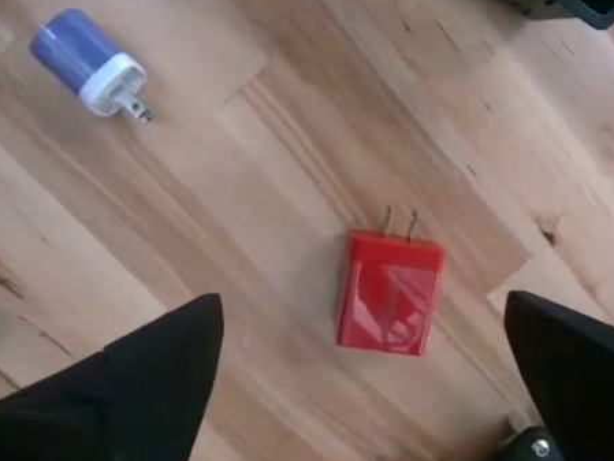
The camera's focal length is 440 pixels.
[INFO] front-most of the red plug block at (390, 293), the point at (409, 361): red plug block at (390, 293)
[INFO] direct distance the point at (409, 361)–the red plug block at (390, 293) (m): 0.06
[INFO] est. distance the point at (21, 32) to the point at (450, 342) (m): 0.27
